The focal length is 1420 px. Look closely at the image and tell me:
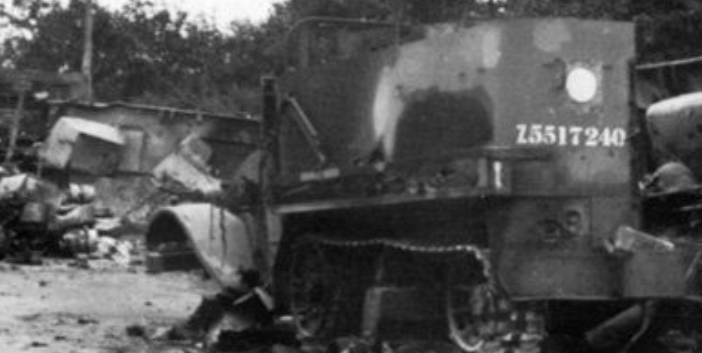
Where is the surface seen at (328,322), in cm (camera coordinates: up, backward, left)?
(-109, -1053, 17)

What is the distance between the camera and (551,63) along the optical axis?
830 cm

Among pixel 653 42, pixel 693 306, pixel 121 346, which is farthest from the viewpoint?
pixel 653 42

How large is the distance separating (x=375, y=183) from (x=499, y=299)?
136 centimetres

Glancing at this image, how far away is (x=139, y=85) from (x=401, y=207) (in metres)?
39.4

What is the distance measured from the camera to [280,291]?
11.2 m

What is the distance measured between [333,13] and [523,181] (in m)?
23.4

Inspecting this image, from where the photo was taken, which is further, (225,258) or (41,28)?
(41,28)

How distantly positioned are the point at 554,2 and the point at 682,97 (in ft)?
44.2

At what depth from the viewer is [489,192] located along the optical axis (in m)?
8.01

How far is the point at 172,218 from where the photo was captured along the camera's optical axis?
12300 mm

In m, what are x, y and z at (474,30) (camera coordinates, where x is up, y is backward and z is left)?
(0.87, -8.47, -0.73)

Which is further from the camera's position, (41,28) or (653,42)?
(41,28)

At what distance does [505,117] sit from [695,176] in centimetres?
239

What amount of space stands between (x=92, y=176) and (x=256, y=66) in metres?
17.2

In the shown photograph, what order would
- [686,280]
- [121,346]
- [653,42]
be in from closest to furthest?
[686,280] → [121,346] → [653,42]

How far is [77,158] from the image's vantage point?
21673 millimetres

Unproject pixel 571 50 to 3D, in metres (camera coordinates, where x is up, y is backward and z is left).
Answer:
(0.74, -8.35, -1.29)

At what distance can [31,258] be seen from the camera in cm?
1877

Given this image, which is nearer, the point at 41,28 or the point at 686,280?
the point at 686,280

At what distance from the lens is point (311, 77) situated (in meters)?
10.5

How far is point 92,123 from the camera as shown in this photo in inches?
863

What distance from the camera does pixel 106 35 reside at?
157ft
